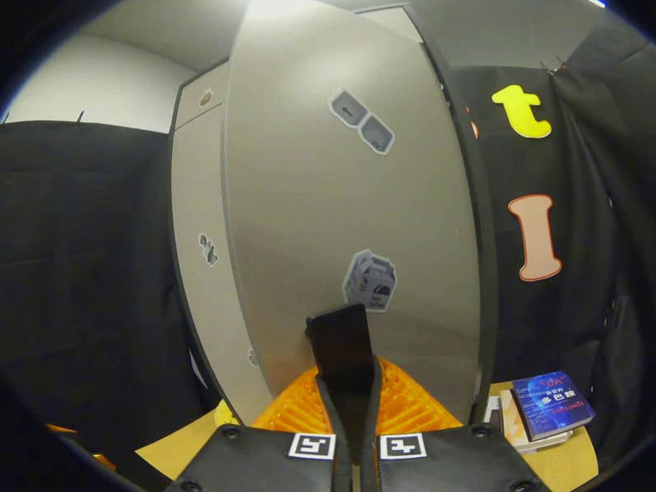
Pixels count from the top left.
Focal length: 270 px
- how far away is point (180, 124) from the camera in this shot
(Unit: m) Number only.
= 0.149
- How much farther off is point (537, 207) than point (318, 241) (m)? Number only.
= 0.387
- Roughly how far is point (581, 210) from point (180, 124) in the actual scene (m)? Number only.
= 0.830
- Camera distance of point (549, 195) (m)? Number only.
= 0.493
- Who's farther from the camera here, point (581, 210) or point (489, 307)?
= point (581, 210)
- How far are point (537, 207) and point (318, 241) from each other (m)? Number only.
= 0.677
